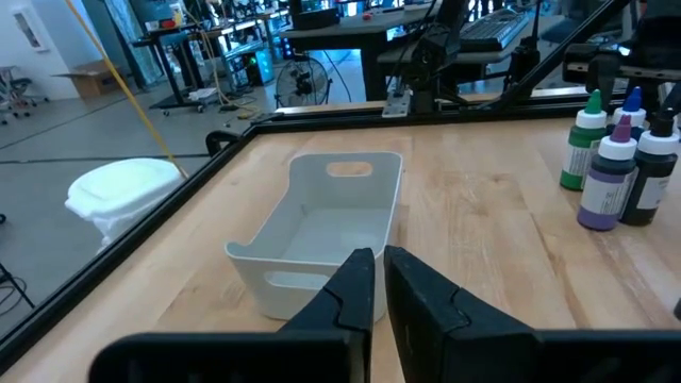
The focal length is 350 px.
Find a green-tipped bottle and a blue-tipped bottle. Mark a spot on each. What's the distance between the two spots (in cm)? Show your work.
Green-tipped bottle: pixel (587, 132), depth: about 38.8 cm
Blue-tipped bottle: pixel (632, 111), depth: about 36.7 cm
Offset in the image plane: about 3.8 cm
Depth offset = 38.8 - 36.7 = 2.1 cm
Total distance = sqrt(offset in the image plane^2 + depth offset^2) = sqrt(3.8^2 + 2.1^2) = 4.3 cm
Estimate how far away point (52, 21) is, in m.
4.463
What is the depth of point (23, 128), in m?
4.383
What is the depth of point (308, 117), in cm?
82.6
